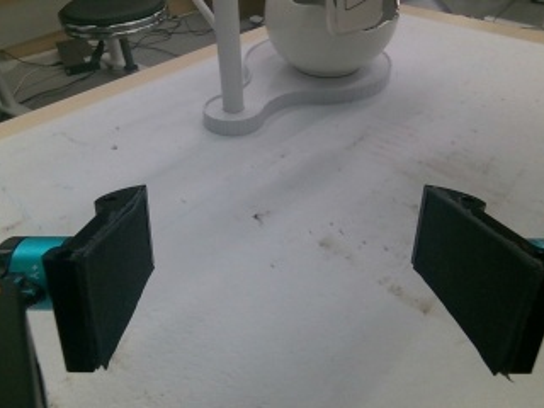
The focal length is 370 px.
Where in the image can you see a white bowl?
(327, 41)

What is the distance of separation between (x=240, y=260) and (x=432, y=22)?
52.9 centimetres

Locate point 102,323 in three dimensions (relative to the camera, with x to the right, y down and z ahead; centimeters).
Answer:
(-3.4, 2.4, 7.3)

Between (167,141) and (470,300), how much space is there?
0.295 m

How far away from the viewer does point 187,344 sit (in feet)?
0.636

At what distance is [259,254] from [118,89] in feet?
0.949

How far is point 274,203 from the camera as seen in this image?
274 millimetres

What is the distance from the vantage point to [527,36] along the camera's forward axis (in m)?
0.527

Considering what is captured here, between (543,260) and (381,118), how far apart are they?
0.314 meters

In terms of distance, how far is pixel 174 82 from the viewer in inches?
16.58

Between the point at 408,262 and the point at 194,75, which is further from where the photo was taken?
the point at 194,75

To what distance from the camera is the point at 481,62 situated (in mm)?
462

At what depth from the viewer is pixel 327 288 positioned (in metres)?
0.222

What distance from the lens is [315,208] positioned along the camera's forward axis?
0.271 meters

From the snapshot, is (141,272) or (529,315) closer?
(529,315)

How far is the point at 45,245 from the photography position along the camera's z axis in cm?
7.7

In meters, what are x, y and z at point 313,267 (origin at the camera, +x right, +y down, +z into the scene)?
(0.026, 0.040, 0.232)

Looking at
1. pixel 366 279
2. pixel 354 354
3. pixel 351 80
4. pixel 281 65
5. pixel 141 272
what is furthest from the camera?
pixel 281 65
